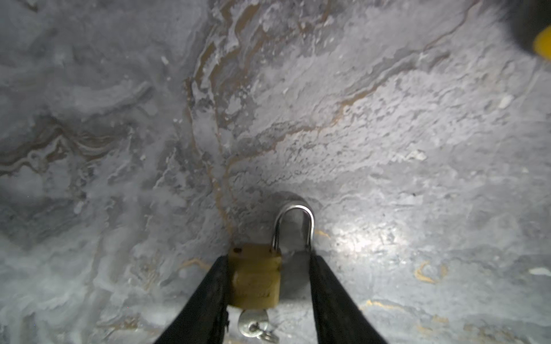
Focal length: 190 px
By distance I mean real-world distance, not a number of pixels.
The spot at pixel 86,47 and the spot at pixel 43,137 are 1.9 inches apart.
The scene depth at the spot at pixel 279,278 is 3.6 inches.
The camera is separated from the spot at pixel 218,293 by 3.3 inches.
Looking through the camera, the spot at pixel 86,47 is about 3.6 inches away.
Measured from the camera, the farther of the spot at pixel 140,281 and the spot at pixel 355,320 is the spot at pixel 140,281.
The photo places the spot at pixel 43,137 at a depth of 3.8 inches.
The photo places the spot at pixel 308,29 at a depth of 3.3 inches.
